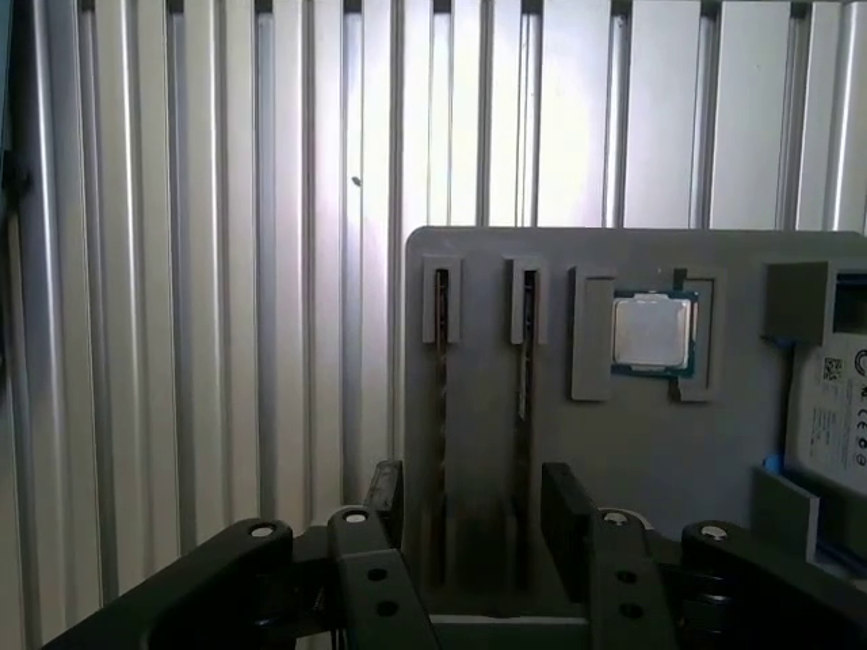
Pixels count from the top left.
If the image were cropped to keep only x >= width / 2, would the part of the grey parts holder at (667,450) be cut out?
no

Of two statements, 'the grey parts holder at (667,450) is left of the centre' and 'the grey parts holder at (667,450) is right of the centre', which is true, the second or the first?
the second

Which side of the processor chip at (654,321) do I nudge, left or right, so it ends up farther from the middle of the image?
left

